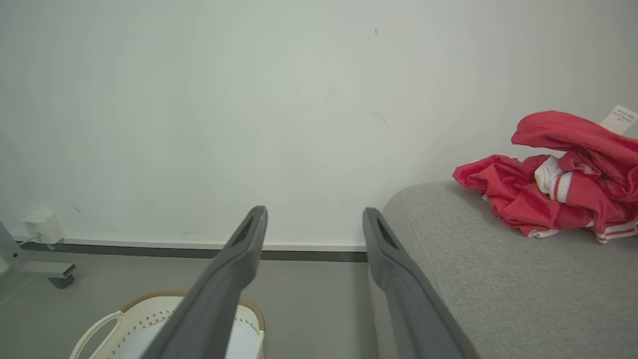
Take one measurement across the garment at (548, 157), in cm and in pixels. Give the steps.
Real size ≈ 15.0 cm
Edges: (542, 236), (552, 111)
Apparent size = √((552 − 542)² + (236 − 111)²) = 125 px
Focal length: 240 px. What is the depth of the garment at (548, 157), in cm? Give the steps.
Distance from the camera = focal length × real size ÷ apparent size = 240 × 15.0 ÷ 125 = 28.8 cm
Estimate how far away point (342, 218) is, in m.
0.68
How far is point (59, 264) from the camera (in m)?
0.66
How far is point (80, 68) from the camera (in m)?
0.52
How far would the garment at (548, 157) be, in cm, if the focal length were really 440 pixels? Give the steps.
Distance from the camera = focal length × real size ÷ apparent size = 440 × 15.0 ÷ 125 = 52.8 cm
